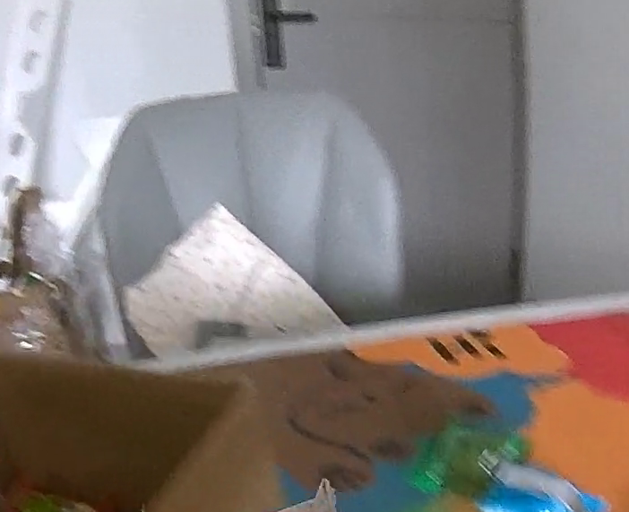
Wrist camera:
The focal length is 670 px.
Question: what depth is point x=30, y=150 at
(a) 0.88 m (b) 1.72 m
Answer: b

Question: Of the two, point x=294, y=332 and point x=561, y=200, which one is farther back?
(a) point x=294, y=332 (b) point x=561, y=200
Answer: b

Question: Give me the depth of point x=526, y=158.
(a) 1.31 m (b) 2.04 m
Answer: b

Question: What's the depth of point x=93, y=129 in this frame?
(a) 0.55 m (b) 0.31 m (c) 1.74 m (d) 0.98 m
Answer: c

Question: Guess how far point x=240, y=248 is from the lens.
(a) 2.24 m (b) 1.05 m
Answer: b

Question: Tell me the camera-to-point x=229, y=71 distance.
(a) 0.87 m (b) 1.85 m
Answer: b

